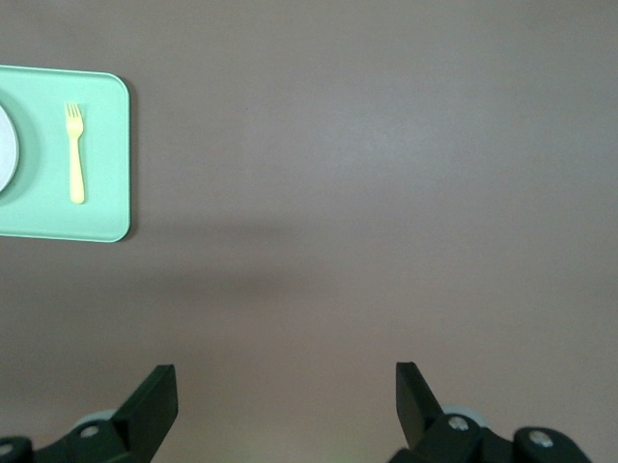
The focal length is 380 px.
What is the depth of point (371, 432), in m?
0.672
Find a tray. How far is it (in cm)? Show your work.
Pixel: (37, 209)
Edge pixels: (65, 70), (65, 238)
Size in the image = 238 - 70 = 168 px
Physical size ≈ 26.7 cm
Distance = focal length · physical size / size in the image = 380 · 26.7 / 168 = 60.4 cm
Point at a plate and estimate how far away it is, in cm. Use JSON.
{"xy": [10, 151], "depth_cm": 59.3}
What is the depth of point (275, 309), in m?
0.636
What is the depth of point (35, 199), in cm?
60.8
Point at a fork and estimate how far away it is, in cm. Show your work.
Pixel: (71, 110)
Edge pixels: (73, 102), (79, 203)
Size in the image = √((79 - 73)² + (203 - 102)²) = 101 px
Physical size ≈ 16.0 cm
Distance = focal length · physical size / size in the image = 380 · 16.0 / 101 = 60.2 cm
